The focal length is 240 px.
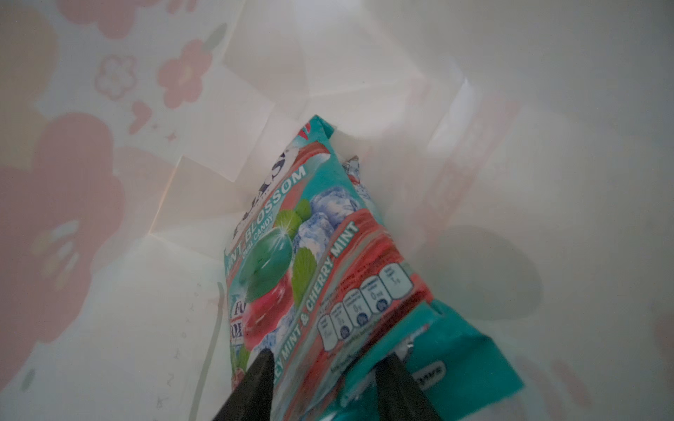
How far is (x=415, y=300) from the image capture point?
0.270ft

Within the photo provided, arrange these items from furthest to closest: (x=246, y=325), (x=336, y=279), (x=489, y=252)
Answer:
(x=246, y=325)
(x=489, y=252)
(x=336, y=279)

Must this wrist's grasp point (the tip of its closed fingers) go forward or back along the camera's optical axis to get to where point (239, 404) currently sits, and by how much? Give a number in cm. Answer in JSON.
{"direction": "back", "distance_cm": 2.8}

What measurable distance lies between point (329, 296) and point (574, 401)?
0.119 m

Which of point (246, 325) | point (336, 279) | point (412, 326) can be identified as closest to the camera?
point (412, 326)

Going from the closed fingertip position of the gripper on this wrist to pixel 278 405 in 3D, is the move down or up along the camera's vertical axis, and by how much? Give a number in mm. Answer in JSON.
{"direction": "down", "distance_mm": 27}

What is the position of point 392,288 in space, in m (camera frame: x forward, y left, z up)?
(0.088, -0.025, -0.021)

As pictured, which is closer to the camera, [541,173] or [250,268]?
[541,173]

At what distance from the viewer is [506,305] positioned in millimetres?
124

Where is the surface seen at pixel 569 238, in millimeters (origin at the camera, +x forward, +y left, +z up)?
(111, -116, -5)

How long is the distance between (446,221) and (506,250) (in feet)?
0.107

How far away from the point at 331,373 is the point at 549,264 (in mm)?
115

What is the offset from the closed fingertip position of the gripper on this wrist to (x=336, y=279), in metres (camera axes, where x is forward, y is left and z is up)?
(0.014, -0.006, 0.028)

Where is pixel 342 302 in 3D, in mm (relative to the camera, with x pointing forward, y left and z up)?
(101, -8, -31)

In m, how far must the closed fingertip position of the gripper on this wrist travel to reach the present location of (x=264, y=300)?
0.065

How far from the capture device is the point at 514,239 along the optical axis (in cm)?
12.4

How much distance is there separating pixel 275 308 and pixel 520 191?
0.146 meters

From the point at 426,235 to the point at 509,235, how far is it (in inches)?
1.66

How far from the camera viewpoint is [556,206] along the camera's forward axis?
0.115 meters

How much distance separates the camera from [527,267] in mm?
120

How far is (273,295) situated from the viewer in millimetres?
142

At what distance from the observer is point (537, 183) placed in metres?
0.120

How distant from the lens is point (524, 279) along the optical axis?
0.120 m

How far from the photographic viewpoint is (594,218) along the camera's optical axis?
107mm

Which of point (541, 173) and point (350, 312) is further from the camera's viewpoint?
point (541, 173)

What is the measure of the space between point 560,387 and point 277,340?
137 millimetres

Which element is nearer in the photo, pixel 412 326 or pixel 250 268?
pixel 412 326
